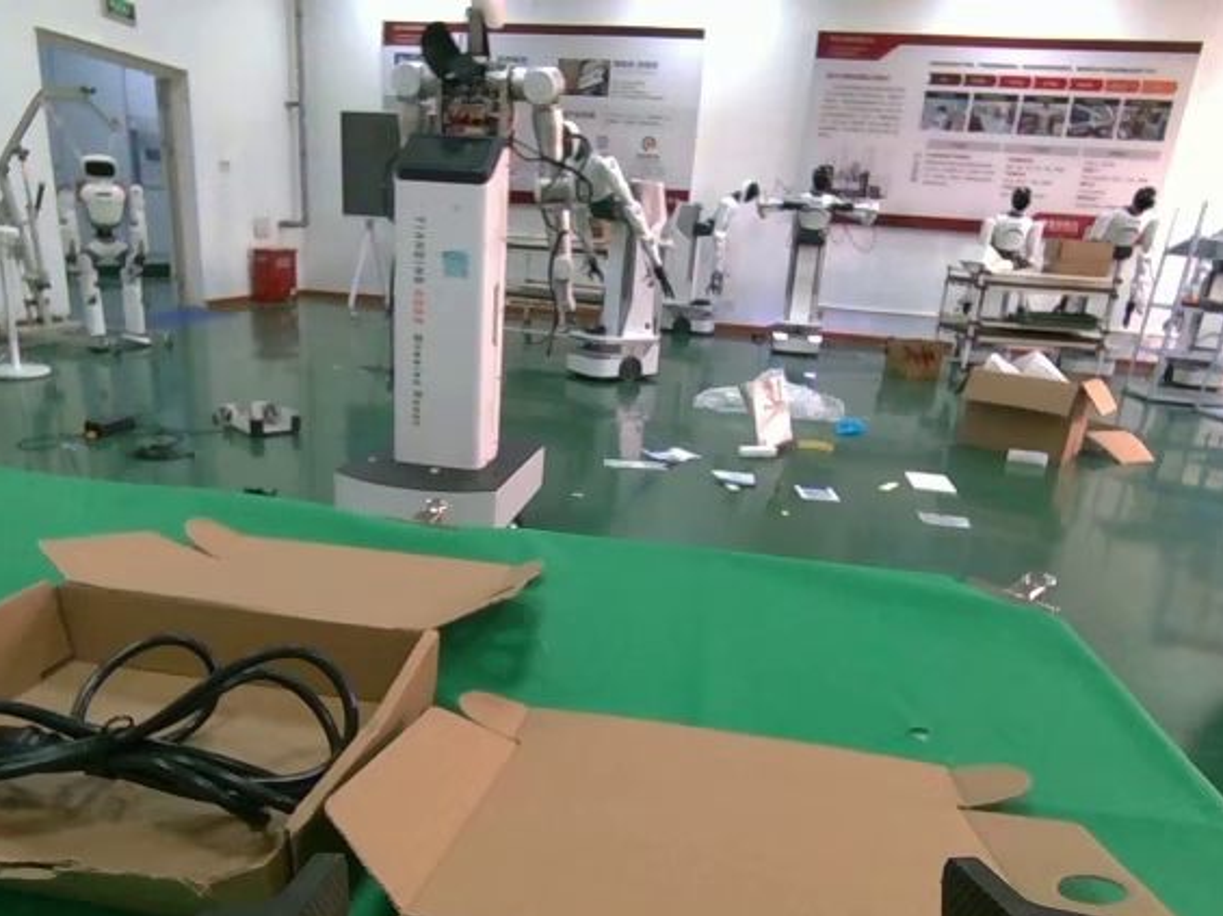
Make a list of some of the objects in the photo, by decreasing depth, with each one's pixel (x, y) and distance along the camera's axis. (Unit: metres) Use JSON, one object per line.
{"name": "red box", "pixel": [273, 271], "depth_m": 6.685}
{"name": "white humanoid robot", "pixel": [695, 317], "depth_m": 6.660}
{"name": "white humanoid robot", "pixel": [799, 332], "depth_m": 6.601}
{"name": "red and white poster", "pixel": [633, 92], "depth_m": 6.303}
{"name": "red and white poster", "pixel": [936, 131], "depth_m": 6.174}
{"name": "white humanoid robot", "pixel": [1011, 239], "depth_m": 5.898}
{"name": "white humanoid robot", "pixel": [1133, 228], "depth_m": 5.517}
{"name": "white humanoid robot", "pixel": [115, 211], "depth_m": 5.338}
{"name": "white plastic bag", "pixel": [806, 403], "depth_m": 5.038}
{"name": "white wheeled robot", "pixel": [611, 182], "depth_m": 4.937}
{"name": "open brown cardboard box", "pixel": [1003, 412], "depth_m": 4.380}
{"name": "white humanoid robot", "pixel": [446, 460], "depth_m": 2.679}

